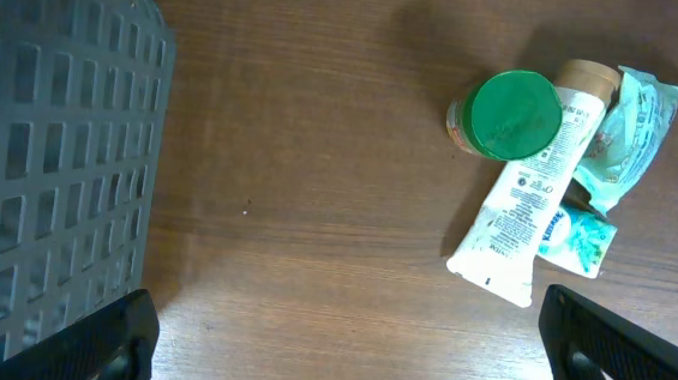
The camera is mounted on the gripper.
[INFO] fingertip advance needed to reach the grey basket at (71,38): 0.141 m
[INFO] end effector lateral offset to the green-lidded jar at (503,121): 0.108 m to the right
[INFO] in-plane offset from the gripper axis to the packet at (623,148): 0.223 m to the right, 0.050 m down
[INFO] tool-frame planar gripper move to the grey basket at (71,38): 0.147 m to the left, 0.046 m up
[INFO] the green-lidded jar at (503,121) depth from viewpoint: 0.278 m
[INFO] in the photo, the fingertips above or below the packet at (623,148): below
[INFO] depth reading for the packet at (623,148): 0.318 m
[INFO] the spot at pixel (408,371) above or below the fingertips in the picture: below
